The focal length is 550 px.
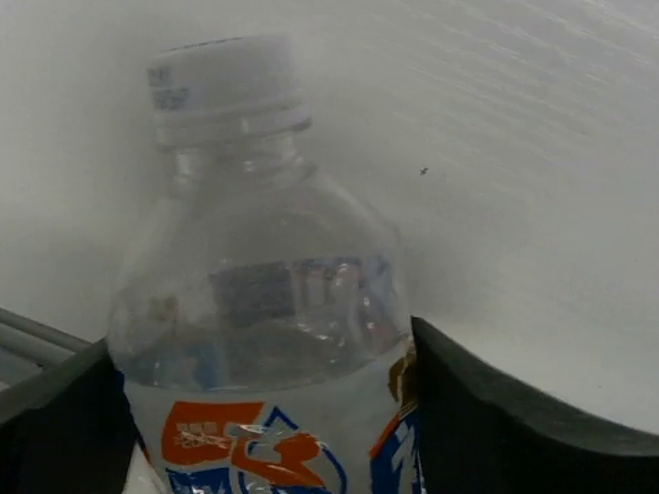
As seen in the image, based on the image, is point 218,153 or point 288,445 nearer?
point 288,445

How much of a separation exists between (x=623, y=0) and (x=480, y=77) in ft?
0.111

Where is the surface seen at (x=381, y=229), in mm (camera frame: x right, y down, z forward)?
(14, -5, 150)

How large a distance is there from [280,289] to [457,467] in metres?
0.049

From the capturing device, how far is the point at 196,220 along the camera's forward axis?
5.50 inches

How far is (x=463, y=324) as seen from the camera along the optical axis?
0.542 ft

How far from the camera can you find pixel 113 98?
0.483 ft

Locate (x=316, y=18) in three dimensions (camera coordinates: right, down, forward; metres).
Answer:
(-0.003, -0.056, 0.136)

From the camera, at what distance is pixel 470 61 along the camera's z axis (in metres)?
0.136

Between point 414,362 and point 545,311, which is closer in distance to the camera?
point 414,362

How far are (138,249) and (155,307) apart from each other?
51mm

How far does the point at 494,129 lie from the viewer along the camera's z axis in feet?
0.466

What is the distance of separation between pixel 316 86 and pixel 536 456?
105 millimetres

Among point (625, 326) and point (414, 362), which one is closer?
point (414, 362)

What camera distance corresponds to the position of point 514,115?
0.140 m

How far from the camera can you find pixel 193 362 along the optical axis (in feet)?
0.346

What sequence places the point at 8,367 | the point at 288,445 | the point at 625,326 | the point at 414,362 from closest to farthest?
1. the point at 288,445
2. the point at 414,362
3. the point at 625,326
4. the point at 8,367

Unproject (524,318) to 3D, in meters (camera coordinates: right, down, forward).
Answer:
(0.057, 0.021, 0.162)

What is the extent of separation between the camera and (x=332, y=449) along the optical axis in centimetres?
10.3

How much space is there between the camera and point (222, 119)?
13.5cm

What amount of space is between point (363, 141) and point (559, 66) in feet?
0.164

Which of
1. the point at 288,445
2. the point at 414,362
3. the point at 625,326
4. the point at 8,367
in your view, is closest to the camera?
the point at 288,445

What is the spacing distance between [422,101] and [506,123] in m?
0.022
